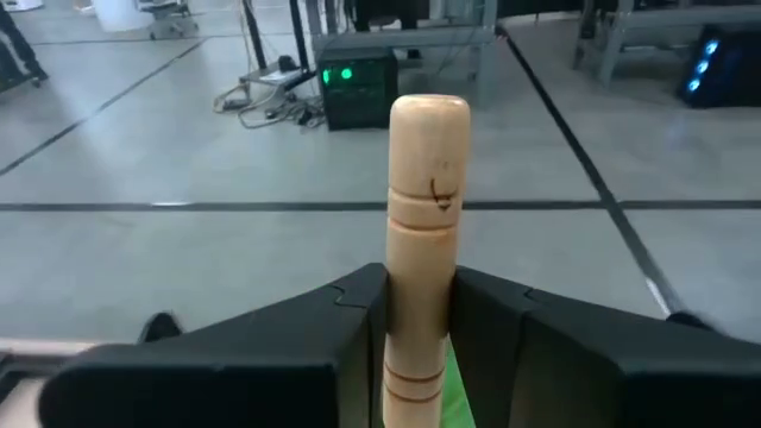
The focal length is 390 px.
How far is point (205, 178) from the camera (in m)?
2.31
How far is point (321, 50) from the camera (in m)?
2.53
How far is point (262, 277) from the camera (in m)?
1.67
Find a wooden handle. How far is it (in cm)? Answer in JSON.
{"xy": [429, 117], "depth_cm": 8.3}
